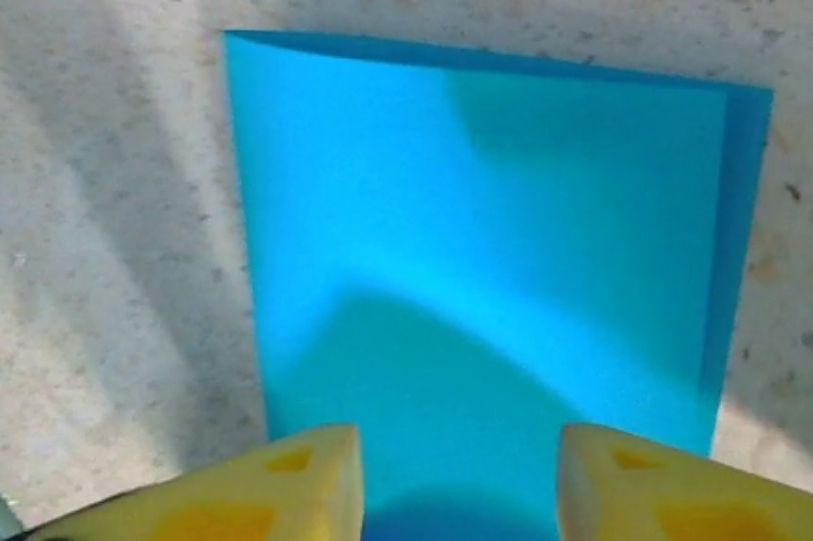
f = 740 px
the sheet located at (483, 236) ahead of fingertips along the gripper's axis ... 2.9cm
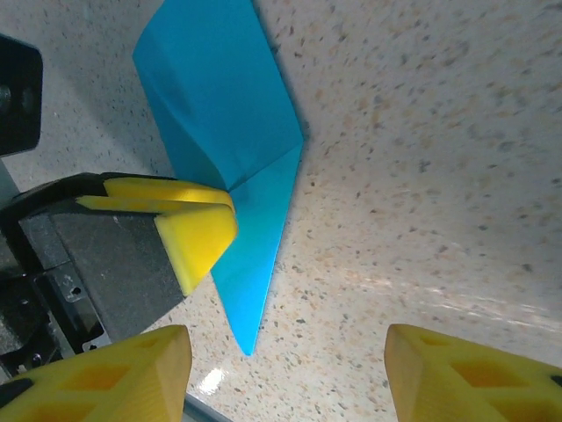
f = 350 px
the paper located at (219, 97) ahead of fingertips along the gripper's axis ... 11.4cm
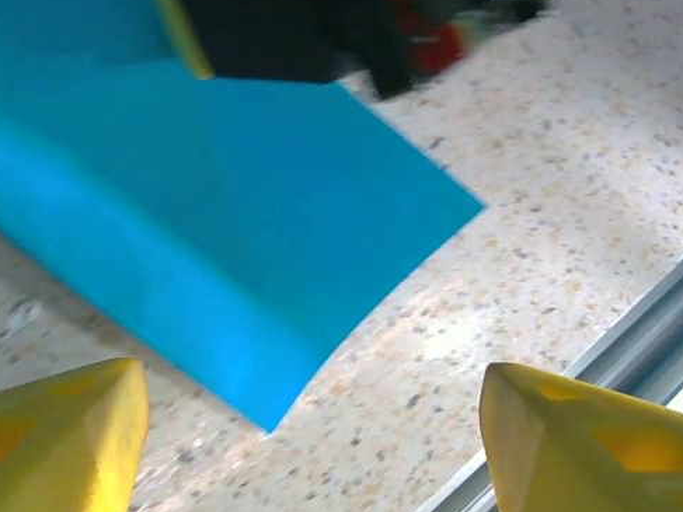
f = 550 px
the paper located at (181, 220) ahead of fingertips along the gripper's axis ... 6.7cm
